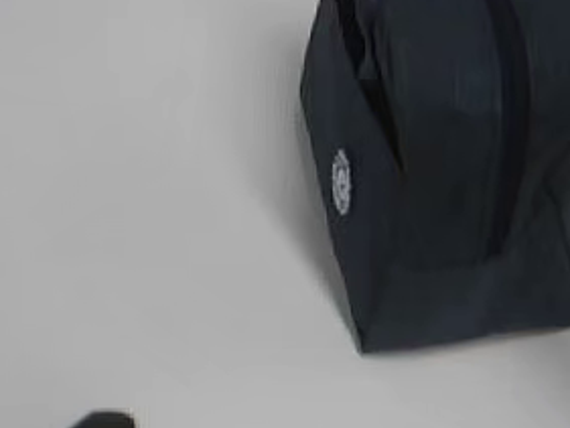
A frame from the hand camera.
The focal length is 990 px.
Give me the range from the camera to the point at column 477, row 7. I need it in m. 0.405 meters
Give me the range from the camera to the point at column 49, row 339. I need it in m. 0.515 meters
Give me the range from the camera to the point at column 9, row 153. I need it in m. 0.618 meters
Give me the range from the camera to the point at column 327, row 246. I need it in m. 0.542 meters
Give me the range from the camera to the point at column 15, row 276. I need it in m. 0.546 meters
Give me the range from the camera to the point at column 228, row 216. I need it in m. 0.565 meters
